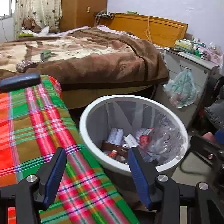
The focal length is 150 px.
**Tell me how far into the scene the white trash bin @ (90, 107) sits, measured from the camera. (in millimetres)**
approx. 336 millimetres

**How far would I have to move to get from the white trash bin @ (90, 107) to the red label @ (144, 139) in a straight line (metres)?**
approx. 0.145 metres

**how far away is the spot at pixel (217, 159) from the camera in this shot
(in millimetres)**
approx. 99 millimetres

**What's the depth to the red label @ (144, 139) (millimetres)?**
approx. 314 millimetres

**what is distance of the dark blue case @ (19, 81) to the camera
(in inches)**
approx. 14.8 inches

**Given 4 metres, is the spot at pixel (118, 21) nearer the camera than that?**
yes

